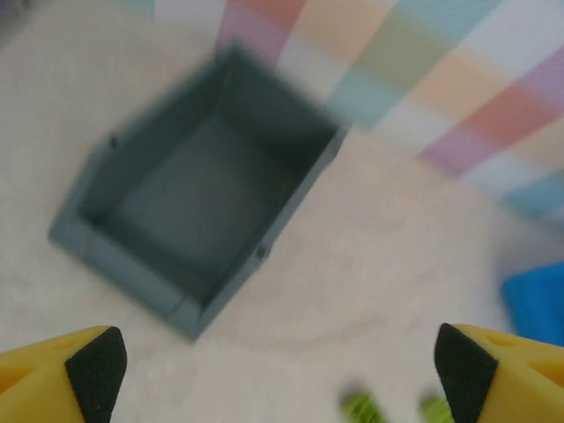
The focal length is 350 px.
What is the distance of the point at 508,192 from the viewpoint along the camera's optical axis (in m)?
0.58

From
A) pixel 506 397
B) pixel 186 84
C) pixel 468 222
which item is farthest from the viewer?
pixel 468 222

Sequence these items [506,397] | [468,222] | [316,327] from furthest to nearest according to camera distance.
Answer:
[468,222] → [316,327] → [506,397]

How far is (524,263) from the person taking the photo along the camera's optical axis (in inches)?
21.49

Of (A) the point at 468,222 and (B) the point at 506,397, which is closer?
(B) the point at 506,397

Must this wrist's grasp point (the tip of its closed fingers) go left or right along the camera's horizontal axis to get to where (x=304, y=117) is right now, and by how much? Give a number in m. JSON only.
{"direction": "right", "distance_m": 0.028}

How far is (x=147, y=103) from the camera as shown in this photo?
0.41 m

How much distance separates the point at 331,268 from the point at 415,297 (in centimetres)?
12.5

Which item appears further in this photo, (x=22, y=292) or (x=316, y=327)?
(x=316, y=327)

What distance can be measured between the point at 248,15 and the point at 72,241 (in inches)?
13.21

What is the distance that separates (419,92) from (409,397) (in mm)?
380

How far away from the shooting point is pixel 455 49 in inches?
15.65

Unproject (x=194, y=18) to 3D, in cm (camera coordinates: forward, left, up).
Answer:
(45.3, 10.9, 25.7)

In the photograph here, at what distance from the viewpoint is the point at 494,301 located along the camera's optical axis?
0.49 meters

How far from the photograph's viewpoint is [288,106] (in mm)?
361

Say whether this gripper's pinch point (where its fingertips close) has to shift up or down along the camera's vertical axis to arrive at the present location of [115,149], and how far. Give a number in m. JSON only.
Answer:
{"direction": "up", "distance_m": 0.081}

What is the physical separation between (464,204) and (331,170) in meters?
0.24

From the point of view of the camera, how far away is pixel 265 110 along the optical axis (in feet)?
1.25

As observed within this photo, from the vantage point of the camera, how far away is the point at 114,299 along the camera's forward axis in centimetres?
32.4

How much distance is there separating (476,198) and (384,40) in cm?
30.8

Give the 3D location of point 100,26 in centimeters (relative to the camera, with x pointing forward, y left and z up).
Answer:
(42.6, 22.0, 23.1)

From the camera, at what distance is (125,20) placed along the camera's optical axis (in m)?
0.44

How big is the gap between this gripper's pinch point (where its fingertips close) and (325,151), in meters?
0.26

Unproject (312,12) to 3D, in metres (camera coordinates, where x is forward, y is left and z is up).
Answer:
(0.406, -0.042, 0.236)

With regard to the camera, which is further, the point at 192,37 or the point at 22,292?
the point at 192,37

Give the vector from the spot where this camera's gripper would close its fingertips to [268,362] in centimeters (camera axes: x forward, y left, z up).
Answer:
(25.9, 1.0, -11.8)

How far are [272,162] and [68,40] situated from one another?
0.28m
